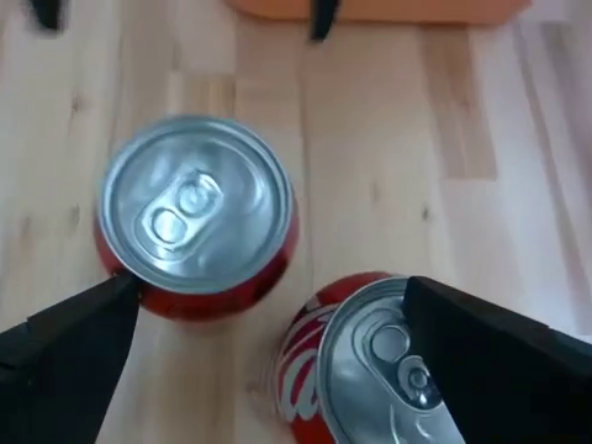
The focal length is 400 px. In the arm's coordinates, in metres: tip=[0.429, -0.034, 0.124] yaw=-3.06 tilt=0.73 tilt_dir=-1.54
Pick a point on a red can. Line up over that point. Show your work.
Red can: pixel (197, 222)
Going straight down, the gripper lands at: (248, 340)
Offset right in the image: about -0.022 m
Offset up in the image: about 0.017 m
Image right, in the arm's axes = (cos(yaw), sin(yaw)) = (cos(-3.06), sin(-3.06)) = (-0.997, -0.082)
Image up, in the arm's axes = (-sin(yaw), cos(yaw)) = (0.082, -0.997)
Move = offset right * image right + offset up * image up = -0.022 * (-0.997, -0.082) + 0.017 * (0.082, -0.997) = (0.023, -0.015) m
Goal = tip + move = (0.429, -0.034) + (0.023, -0.015) = (0.452, -0.049) m
Length of the move = sqrt(0.023^2 + (-0.015)^2) = 0.027 m
Lined up before moving (within 0.02 m)? 0.027 >= 0.02, so no
